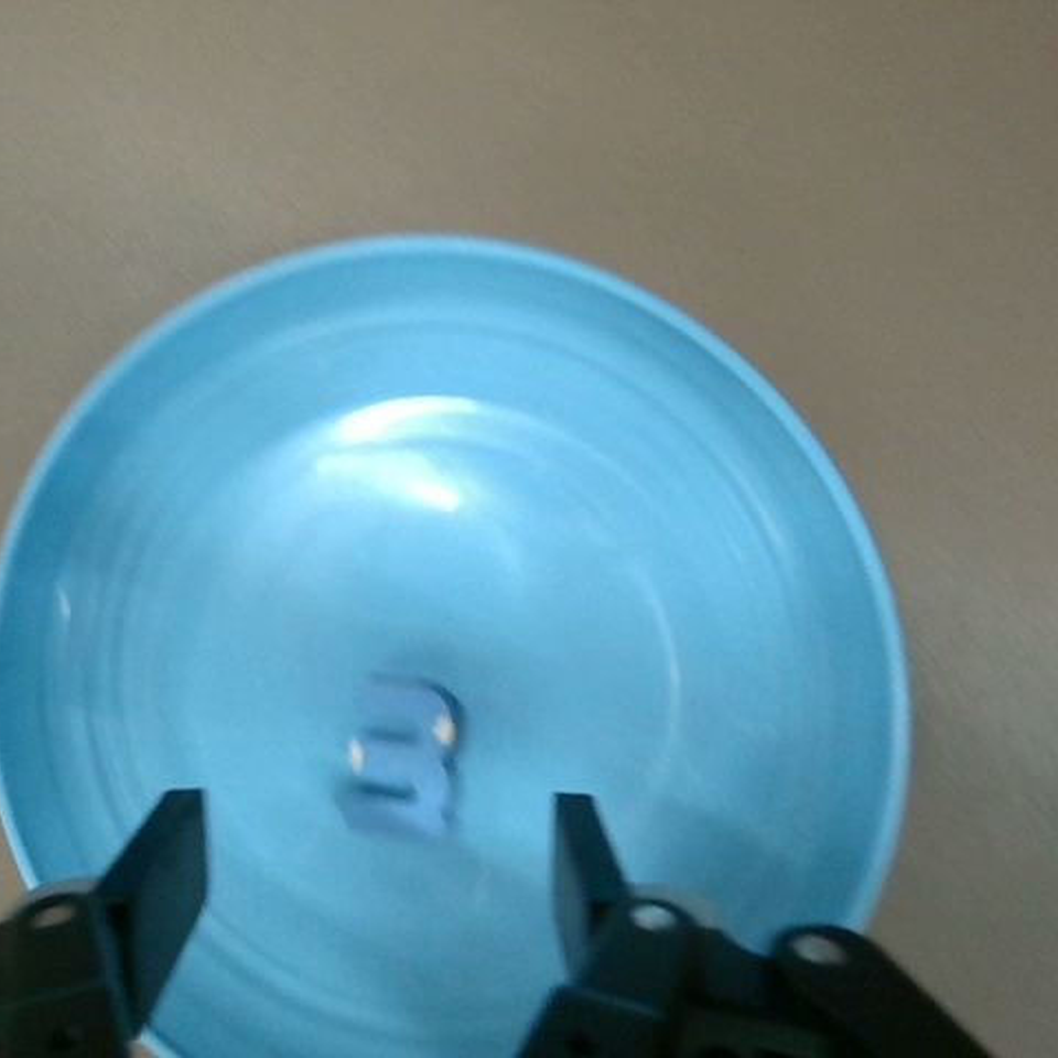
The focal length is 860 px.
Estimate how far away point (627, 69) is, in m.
0.19
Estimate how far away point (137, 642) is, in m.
0.21
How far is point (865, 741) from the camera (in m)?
0.17
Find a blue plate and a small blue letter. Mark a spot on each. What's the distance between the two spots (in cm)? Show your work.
Blue plate: pixel (157, 439), depth ≈ 19.7 cm
Small blue letter: pixel (402, 759), depth ≈ 19.6 cm
Gap in the image plane ≈ 9.3 cm
Depth gap = 19.7 - 19.6 = 0.1 cm
Straight-line distance = √(gap in the image plane² + depth gap²) = √(9.3² + 0.1²) = 9.3 cm
